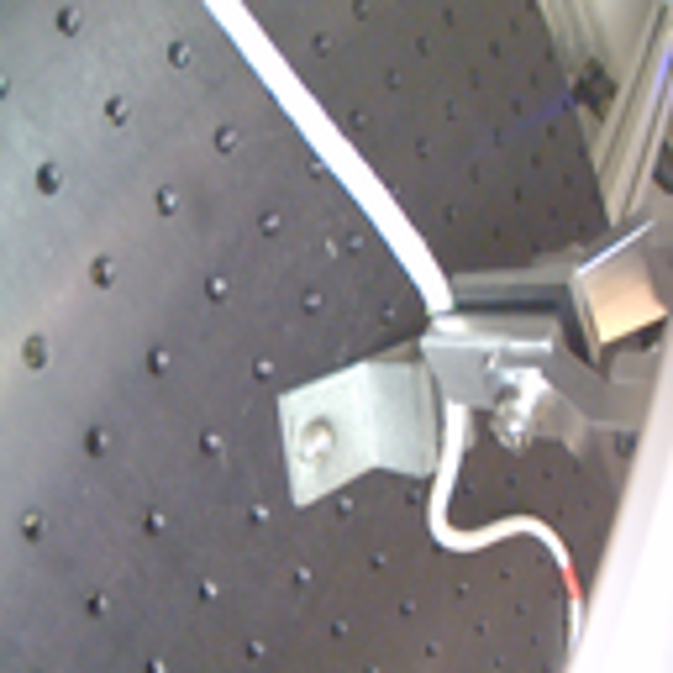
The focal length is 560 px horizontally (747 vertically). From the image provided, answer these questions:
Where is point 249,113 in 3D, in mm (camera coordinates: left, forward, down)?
(26, 168, -53)

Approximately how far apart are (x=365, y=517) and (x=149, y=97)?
0.128 m

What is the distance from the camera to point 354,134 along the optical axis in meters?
0.194

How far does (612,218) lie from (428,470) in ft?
0.870

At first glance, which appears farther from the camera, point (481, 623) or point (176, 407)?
point (481, 623)

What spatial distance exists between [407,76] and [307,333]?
9.1cm

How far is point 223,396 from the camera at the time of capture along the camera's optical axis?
163mm

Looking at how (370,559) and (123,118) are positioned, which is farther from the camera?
(370,559)

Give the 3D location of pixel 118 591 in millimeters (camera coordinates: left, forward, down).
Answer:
(60, 142, 52)

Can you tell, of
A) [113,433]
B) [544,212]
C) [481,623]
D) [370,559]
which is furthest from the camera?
[544,212]

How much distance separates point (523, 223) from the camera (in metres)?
0.258

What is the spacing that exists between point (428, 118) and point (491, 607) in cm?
16.7

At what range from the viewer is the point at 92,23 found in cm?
13.7

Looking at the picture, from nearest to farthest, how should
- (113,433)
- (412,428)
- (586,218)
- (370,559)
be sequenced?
(113,433) < (412,428) < (370,559) < (586,218)

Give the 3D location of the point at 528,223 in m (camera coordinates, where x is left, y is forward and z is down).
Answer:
(-0.096, 0.261, -0.043)

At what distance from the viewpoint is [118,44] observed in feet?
0.465

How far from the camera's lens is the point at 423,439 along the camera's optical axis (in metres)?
0.176

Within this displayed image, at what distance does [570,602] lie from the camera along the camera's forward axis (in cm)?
29.2

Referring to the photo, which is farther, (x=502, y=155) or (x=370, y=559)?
(x=502, y=155)

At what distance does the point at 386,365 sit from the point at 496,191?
102 millimetres

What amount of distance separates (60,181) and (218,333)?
5.6cm

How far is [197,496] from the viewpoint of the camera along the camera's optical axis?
15.7cm

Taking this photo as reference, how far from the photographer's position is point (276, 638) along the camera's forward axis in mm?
173
